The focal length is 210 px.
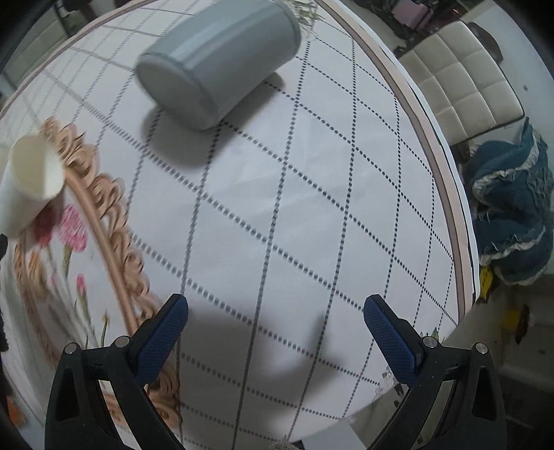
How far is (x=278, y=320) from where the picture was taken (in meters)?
0.15

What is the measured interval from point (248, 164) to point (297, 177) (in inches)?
1.51

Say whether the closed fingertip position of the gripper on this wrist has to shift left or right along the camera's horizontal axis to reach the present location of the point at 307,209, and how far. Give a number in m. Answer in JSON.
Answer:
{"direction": "right", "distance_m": 0.023}

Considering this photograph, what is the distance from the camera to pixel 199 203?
145 millimetres

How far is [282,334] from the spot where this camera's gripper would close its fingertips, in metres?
0.05

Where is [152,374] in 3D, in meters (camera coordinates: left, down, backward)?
(0.050, 0.057, -0.063)

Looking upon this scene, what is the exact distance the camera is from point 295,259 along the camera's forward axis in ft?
0.51

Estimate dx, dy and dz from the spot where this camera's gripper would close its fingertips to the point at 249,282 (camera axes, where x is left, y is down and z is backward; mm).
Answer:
(20, -3, -21)

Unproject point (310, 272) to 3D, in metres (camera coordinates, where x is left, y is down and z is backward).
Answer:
(-0.026, 0.028, -0.158)

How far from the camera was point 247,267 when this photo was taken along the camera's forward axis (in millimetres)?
150

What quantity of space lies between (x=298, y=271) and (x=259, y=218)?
0.05 metres

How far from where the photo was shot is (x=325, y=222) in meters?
0.16

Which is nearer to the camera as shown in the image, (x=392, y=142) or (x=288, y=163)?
(x=288, y=163)

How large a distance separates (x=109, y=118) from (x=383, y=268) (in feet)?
0.94

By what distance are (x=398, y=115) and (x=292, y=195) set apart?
0.17 m

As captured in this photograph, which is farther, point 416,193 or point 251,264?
point 416,193

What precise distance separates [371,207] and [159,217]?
17.0 centimetres

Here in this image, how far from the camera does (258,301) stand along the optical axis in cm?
15.1

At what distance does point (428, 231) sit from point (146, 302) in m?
0.27

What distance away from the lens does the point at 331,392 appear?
0.16 meters

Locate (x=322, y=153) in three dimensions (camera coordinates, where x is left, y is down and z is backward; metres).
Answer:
(-0.038, -0.067, -0.163)

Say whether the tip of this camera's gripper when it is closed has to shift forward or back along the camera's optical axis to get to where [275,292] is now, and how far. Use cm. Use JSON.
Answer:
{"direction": "forward", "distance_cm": 2.4}

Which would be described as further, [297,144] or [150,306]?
[297,144]

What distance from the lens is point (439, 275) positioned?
0.19 meters

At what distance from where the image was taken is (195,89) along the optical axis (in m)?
0.09
